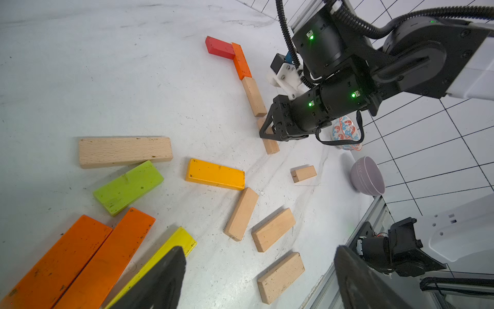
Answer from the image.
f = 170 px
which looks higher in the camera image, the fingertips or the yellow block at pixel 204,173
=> The yellow block at pixel 204,173.
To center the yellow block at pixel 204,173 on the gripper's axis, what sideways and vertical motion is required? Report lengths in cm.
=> Left 7.3 centimetres / down 4.7 centimetres.
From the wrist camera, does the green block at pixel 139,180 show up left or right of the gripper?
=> Left.
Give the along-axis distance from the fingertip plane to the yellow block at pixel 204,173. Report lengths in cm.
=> About 15.1 centimetres.
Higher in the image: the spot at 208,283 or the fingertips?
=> The fingertips.
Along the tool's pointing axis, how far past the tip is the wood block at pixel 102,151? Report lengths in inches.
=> About 4.3 inches.
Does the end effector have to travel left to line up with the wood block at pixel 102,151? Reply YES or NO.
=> YES.
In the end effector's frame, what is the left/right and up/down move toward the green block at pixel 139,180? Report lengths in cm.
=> Left 13.4 centimetres / down 2.7 centimetres.
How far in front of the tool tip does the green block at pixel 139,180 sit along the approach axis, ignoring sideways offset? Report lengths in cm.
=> About 10.4 centimetres.
